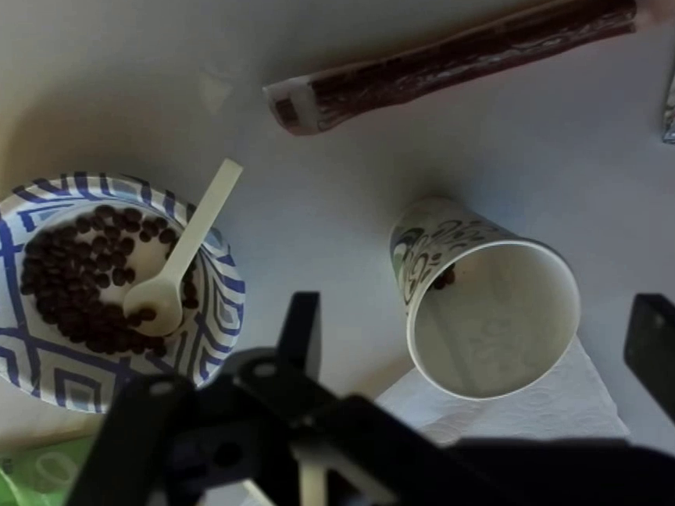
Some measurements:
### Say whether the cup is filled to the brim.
No, it's nearly empty.

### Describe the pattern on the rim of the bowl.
The rim has a blue and white geometric pattern of stripes and nested angular shapes.

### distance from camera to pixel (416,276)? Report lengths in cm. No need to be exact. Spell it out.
twenty-nine centimetres

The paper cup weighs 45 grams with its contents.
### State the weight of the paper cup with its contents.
45 grams

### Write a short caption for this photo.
A black gripper hovers over a pale table holding a patterned bowl of small dark brown pieces, a spoon and a paper cup.

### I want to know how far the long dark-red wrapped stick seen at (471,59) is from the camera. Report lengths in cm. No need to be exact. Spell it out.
thirty-three centimetres

